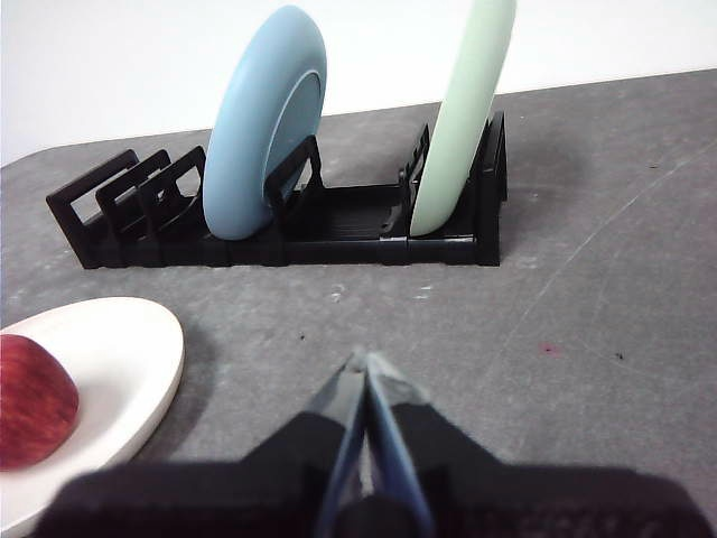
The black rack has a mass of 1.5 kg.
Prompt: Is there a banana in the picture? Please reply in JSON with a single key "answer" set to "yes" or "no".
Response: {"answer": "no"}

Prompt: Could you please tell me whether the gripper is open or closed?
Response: It looks closed.

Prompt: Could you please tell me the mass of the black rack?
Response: 1.5 kg

Prompt: How long would a straight line from the apple at pixel (x=33, y=416) to pixel (x=624, y=124) be? Use centimeters.
Response: 57.9

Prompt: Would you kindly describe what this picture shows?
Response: A robot gripper points over a dark grey surface toward a black rack holding a blue plate and a pale green plate, with a red, apple-like object on a white dish at the left.

Prompt: Would you say pixel (x=388, y=142) or the apple at pixel (x=33, y=416) is farther from the camera?
Response: pixel (x=388, y=142)

Prompt: How much more distant from the viewpoint is pixel (x=160, y=183) than the plate at pixel (x=123, y=359)? Use centimeters.
Response: 10.4

